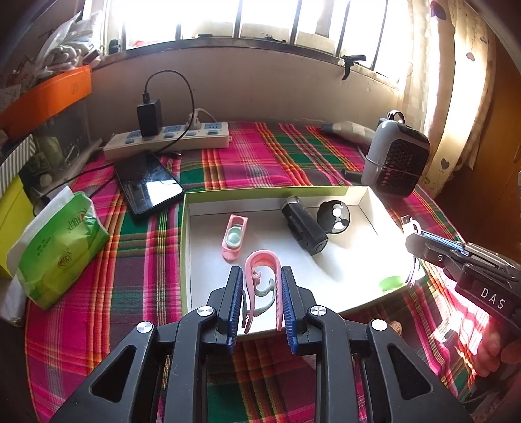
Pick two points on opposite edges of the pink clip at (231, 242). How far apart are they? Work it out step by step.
Real size ≈ 4.7 cm
Endpoints: (227, 260), (239, 216)
Size in pixels = sqrt((239 - 227)^2 + (260 - 216)^2) = 46 px
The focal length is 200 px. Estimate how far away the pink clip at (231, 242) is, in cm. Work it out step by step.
Distance from the camera = focal length * real size / size in pixels = 200 * 4.7 / 46 = 20.4 cm
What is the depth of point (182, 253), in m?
0.16
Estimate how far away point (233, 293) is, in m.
0.09
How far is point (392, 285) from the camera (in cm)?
15.9
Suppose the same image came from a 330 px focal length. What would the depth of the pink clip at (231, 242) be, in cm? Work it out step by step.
Distance from the camera = focal length * real size / size in pixels = 330 * 4.7 / 46 = 33.7 cm
